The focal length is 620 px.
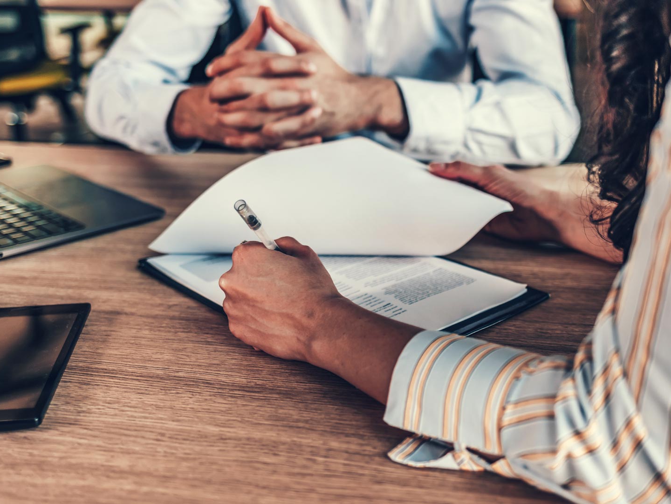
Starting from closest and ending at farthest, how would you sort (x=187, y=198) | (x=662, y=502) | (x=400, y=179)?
(x=662, y=502) → (x=400, y=179) → (x=187, y=198)

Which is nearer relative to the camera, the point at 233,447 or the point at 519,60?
the point at 233,447

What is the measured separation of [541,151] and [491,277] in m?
0.55

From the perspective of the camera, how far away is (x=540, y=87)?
3.73ft

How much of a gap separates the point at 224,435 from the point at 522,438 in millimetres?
191

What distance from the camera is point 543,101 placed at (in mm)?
1118

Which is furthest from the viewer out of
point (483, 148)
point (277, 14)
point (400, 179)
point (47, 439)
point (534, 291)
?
point (277, 14)

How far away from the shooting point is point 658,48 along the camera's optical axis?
44 cm

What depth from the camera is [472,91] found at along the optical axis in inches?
43.3

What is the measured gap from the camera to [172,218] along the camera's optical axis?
2.70 ft

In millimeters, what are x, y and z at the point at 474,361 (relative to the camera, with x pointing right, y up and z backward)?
(92, -72, -405)

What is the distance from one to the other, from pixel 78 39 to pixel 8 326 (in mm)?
2931

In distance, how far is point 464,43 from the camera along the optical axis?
1290 mm

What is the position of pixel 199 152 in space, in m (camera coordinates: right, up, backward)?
(-0.25, 0.19, -1.16)

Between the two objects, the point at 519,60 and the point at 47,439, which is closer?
the point at 47,439

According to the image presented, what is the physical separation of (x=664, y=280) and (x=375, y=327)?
0.20 m

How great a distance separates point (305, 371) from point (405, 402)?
105 millimetres

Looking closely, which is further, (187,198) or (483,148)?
(483,148)

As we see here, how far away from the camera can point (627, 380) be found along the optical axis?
1.11 ft

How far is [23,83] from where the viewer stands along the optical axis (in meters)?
2.92

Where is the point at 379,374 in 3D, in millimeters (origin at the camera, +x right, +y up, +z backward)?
(31, -85, -431)

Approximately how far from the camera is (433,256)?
693 millimetres

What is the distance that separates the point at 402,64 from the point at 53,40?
203 inches
